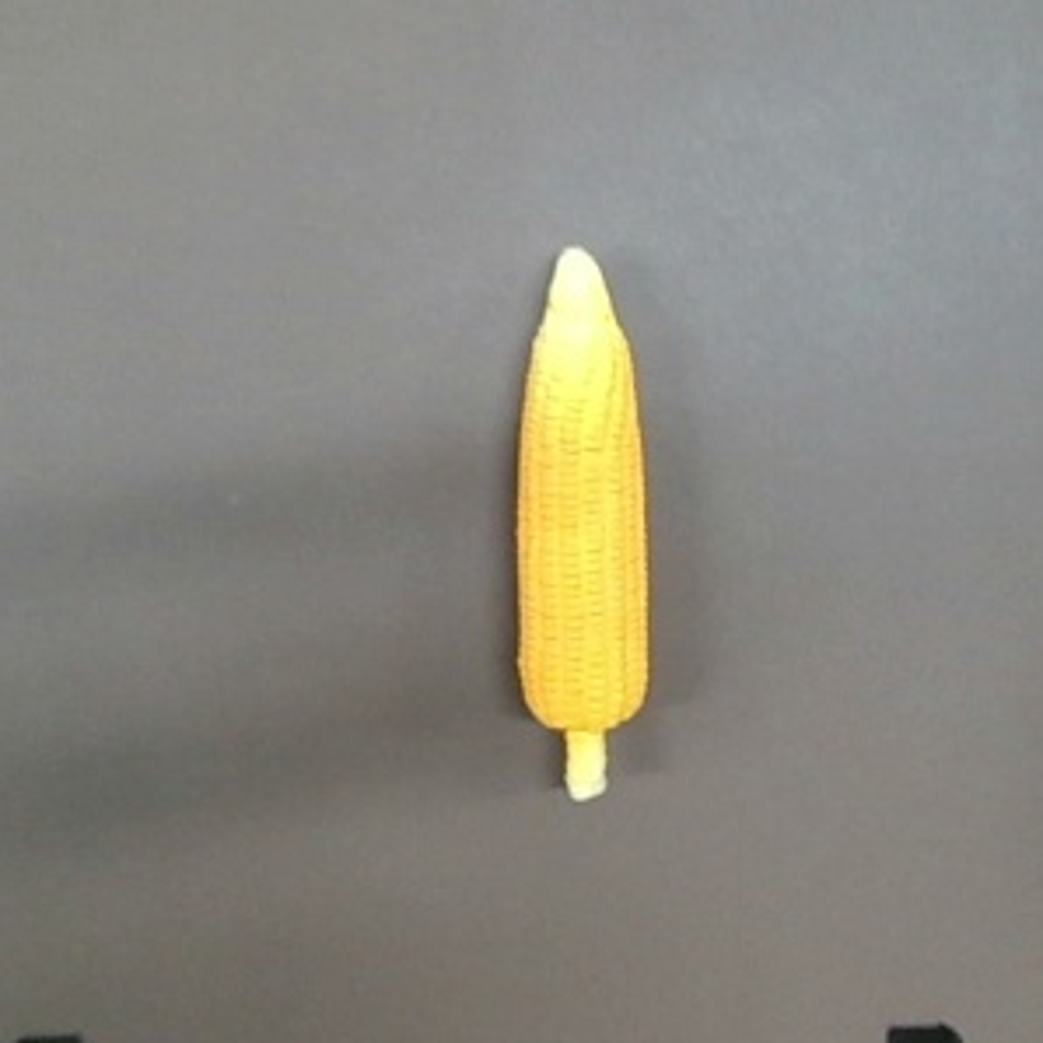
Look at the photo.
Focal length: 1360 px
Side to side, the width of the corn located at (586, 575) is about 1.9 inches.
In camera coordinates, the corn located at (586, 575) has a depth of 19.7 inches.
The longest side of the corn located at (586, 575) is approximately 8.2 inches.
